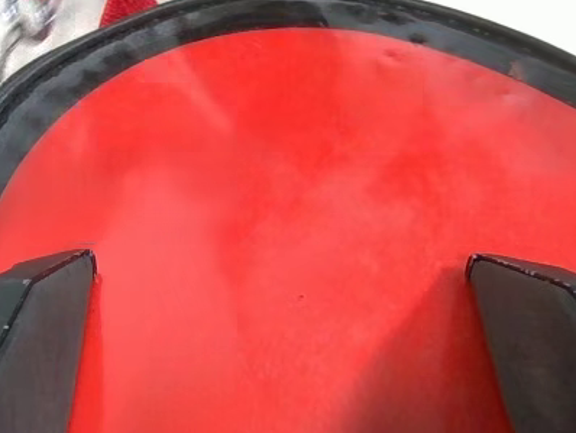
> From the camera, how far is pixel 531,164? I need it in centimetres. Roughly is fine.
14
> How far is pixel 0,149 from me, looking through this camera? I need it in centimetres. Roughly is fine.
11
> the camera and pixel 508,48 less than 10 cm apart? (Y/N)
N.
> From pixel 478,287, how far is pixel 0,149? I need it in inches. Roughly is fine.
4
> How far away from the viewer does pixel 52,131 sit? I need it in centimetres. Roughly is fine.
12
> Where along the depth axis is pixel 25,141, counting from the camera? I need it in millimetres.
112
